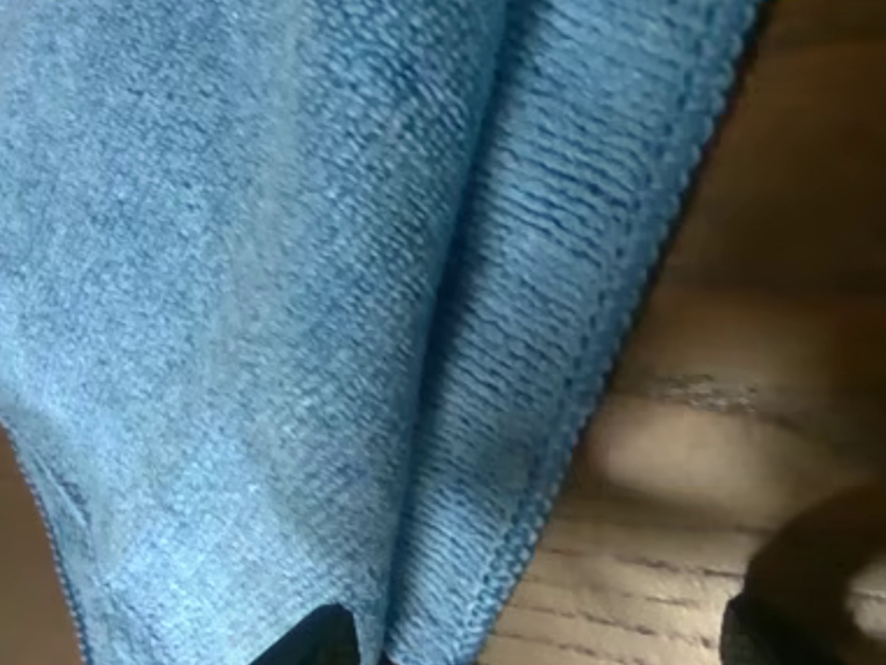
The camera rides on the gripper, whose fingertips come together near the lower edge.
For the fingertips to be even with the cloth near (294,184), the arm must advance 2.1 centimeters.
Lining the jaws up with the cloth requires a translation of 2.8 centimeters to the left and 5.5 centimeters up.
